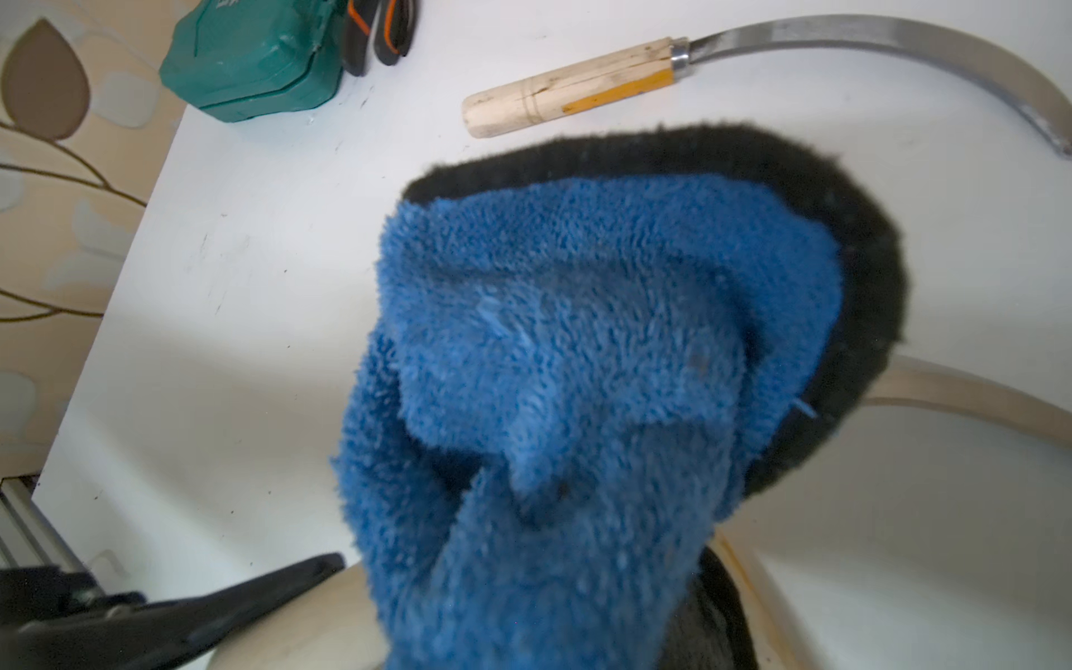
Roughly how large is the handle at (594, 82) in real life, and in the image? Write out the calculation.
True size: about 13.7 cm
Endpoints: (464, 121), (687, 55)
Apparent size = sqrt((687 - 464)^2 + (121 - 55)^2) = 233 px
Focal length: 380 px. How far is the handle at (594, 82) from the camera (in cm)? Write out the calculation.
Distance = focal length * true size / apparent size = 380 * 13.7 / 233 = 22.3 cm
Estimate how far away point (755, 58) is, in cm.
19.8
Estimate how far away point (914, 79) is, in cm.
16.8
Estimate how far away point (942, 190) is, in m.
0.15
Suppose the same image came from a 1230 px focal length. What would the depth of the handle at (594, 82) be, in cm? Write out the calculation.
Distance = focal length * true size / apparent size = 1230 * 13.7 / 233 = 72.3 cm
